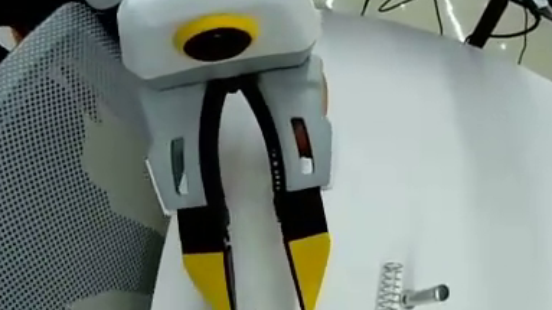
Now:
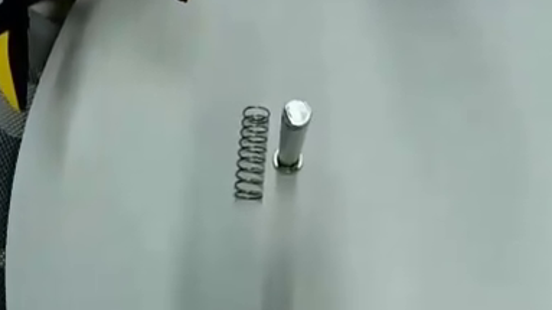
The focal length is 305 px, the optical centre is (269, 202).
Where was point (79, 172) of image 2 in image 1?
[240, 292]
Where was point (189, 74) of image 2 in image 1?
[338, 223]
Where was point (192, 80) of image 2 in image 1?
[341, 229]
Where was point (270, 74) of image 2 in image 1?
[397, 233]
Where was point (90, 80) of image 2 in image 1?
[243, 204]
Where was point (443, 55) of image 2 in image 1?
[508, 214]
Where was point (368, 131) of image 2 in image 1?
[455, 283]
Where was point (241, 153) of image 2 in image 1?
[376, 297]
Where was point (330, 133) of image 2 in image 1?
[433, 284]
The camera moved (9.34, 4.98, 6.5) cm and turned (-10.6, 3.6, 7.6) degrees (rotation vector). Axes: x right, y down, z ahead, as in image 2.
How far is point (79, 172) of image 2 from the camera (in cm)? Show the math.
In image 1: (240, 292)
Lens distortion: too large to triangulate
Depth ~ 17.1 cm
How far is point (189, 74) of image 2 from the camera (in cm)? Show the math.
In image 1: (338, 223)
Lens distortion: too large to triangulate
Depth ~ 18.5 cm
